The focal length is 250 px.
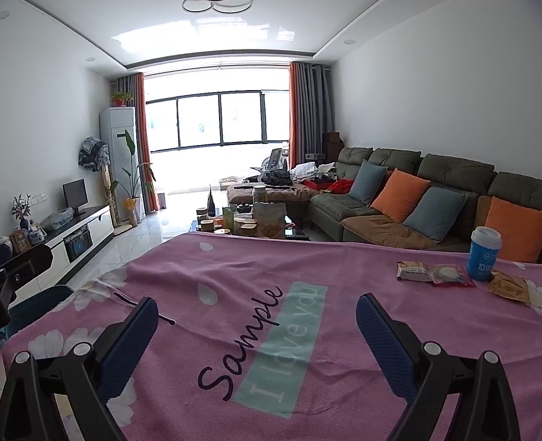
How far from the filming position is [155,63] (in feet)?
8.956

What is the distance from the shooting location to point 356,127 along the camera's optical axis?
302.9cm

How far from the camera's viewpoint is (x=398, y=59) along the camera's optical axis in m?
1.873

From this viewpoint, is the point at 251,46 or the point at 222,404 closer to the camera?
the point at 222,404

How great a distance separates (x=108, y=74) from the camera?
8.580 ft

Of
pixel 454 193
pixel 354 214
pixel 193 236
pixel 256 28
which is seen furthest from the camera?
pixel 256 28

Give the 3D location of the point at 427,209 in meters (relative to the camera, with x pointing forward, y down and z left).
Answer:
(1.376, -0.084, -1.029)

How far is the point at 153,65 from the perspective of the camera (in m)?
2.774

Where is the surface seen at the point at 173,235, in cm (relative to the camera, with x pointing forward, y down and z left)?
(269.0, 16.9, 113.7)

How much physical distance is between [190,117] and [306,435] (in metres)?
5.375

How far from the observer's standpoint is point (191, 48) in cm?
262.2

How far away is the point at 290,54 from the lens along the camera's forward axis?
3.062 metres

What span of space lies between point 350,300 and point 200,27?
9.925 ft

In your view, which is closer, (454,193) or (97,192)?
(454,193)

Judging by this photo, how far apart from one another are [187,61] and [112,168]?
1.895m

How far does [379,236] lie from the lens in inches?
53.17

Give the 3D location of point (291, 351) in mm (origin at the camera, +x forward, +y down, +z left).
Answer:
(204, 121, -20)

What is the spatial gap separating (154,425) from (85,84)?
3731mm

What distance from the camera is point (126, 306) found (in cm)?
25.7

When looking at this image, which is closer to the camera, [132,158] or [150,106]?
[132,158]

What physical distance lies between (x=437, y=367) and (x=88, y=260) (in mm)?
2668

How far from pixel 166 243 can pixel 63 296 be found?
10.67 inches

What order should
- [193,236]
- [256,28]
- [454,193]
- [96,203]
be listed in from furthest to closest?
[96,203] > [256,28] > [454,193] > [193,236]
